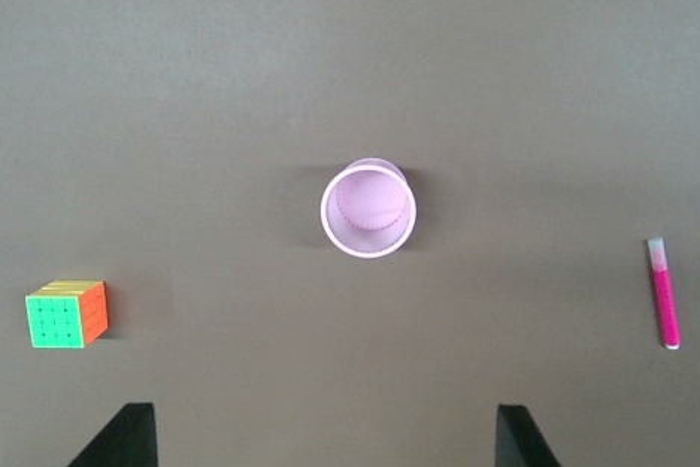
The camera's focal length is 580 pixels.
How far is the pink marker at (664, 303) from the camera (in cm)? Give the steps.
Actual span ≈ 12.8 cm
Endpoints: (653, 239), (673, 348)
Apparent span = √((673 − 653)² + (348 − 239)²) = 111 px
Depth = focal length × actual span / apparent span = 580 × 12.8 / 111 = 66.9 cm
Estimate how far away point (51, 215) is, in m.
0.663
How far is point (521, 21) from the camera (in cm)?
59.6
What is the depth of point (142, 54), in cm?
62.2
